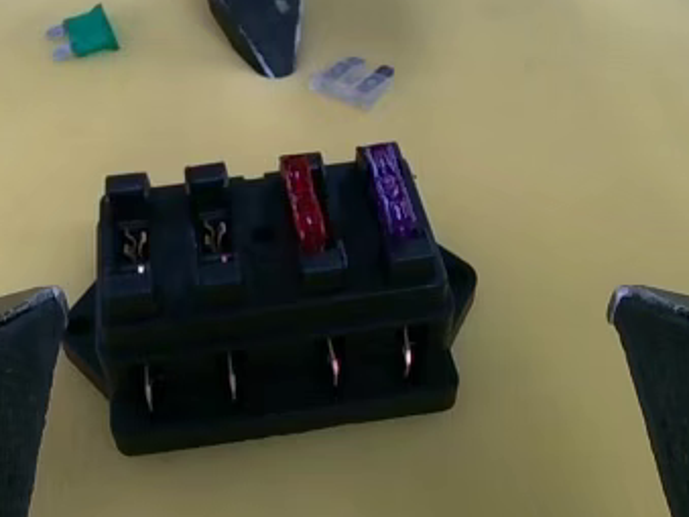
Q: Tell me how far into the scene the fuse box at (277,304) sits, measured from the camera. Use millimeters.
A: About 135 mm.
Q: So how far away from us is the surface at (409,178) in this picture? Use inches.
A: Roughly 5.8 in from the viewpoint.
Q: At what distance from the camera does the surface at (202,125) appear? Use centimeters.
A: That's 19.9 cm.
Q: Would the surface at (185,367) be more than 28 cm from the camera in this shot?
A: nope
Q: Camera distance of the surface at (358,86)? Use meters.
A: Its depth is about 0.212 m.
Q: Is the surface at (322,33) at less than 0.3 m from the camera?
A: yep
